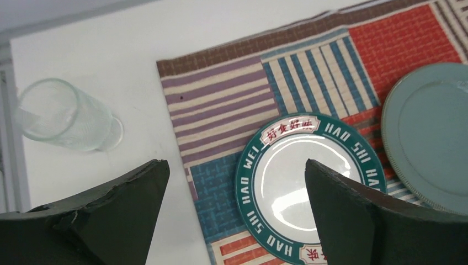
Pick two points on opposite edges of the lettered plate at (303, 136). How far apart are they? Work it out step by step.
Real size ≈ 19.7 cm
Opposite edges: (256, 239), (350, 127)
Apparent size = √((350 − 256)² + (239 − 127)²) = 146 px
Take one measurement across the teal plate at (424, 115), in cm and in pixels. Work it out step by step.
Real size ≈ 19.5 cm
Opposite edges: (424, 67), (424, 200)
Apparent size = 200 − 67 = 133 px
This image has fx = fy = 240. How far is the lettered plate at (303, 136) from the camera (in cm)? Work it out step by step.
Depth = focal length × real size / apparent size = 240 × 19.7 / 146 = 32.4 cm
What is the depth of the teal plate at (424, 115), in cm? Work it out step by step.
Depth = focal length × real size / apparent size = 240 × 19.5 / 133 = 35.2 cm
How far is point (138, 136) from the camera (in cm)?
35.1
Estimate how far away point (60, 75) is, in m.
0.373
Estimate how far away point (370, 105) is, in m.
0.358
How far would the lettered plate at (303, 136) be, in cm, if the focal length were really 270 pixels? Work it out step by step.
Depth = focal length × real size / apparent size = 270 × 19.7 / 146 = 36.4 cm
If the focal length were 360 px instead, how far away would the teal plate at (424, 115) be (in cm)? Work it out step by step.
Depth = focal length × real size / apparent size = 360 × 19.5 / 133 = 52.8 cm
